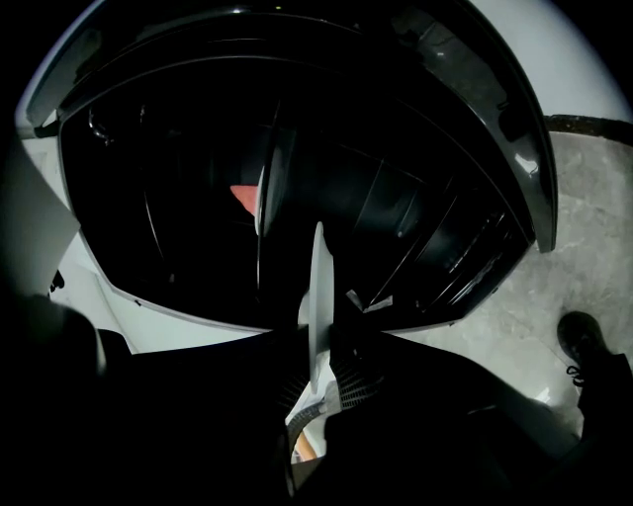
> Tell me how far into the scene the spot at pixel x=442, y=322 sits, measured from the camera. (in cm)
Looks like 34.5 cm.
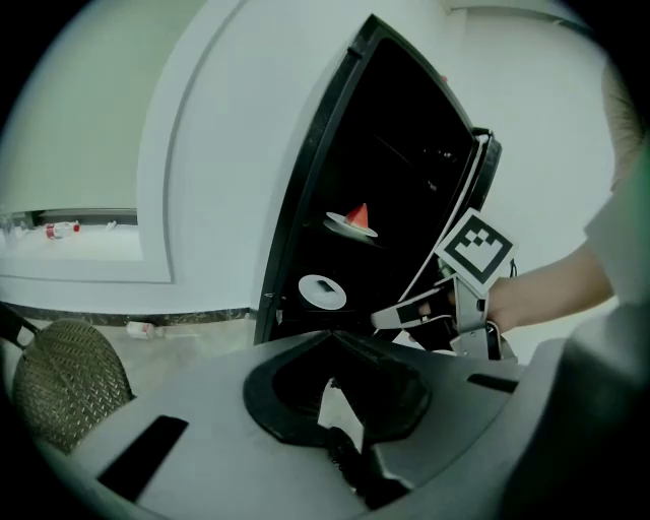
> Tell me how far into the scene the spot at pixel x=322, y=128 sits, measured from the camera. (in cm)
Looks like 15.4 cm.
